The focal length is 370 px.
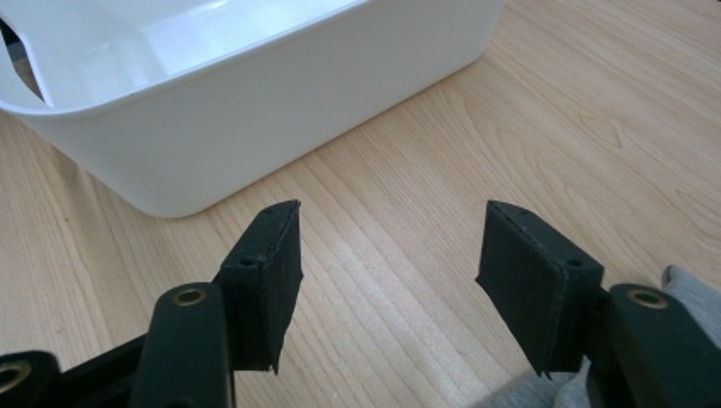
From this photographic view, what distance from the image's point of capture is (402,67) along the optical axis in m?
0.211

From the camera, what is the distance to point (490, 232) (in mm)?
95

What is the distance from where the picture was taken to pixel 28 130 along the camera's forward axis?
0.807 ft

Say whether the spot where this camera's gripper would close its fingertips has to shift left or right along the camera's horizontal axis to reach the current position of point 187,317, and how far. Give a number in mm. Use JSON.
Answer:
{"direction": "left", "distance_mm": 37}

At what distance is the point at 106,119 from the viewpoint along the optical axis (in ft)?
0.419

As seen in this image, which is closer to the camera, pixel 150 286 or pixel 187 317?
pixel 187 317

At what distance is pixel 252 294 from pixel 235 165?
13.4cm

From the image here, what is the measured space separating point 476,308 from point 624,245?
0.294ft

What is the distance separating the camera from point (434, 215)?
0.679 feet

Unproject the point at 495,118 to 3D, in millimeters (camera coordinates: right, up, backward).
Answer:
(89, 56, -240)

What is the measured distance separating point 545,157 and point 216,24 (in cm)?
26.6

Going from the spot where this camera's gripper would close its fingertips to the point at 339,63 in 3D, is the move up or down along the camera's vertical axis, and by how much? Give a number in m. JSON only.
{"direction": "up", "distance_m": 0.073}

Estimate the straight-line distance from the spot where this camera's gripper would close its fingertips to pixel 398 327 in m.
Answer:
0.085

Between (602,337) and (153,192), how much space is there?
18.2 cm

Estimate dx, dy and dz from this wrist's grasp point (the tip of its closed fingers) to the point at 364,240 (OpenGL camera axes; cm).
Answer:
(-0.6, -1.3, -8.8)

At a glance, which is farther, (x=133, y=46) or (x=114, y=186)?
(x=133, y=46)

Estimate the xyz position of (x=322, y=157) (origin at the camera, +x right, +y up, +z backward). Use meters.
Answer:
(-0.023, 0.029, -0.228)

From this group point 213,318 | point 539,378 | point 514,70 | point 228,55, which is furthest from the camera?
point 514,70

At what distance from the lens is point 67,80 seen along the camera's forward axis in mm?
231

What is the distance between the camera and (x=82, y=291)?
7.50 inches

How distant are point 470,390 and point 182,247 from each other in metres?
0.162

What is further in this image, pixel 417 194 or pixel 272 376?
pixel 417 194

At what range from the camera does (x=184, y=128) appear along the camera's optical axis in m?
0.151

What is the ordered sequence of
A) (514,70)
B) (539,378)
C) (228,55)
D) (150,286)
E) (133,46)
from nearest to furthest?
(228,55)
(539,378)
(150,286)
(514,70)
(133,46)

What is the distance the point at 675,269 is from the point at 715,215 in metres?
0.069

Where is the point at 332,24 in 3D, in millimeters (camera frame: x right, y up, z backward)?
(-11, 74, -152)

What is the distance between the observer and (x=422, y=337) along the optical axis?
0.175 metres
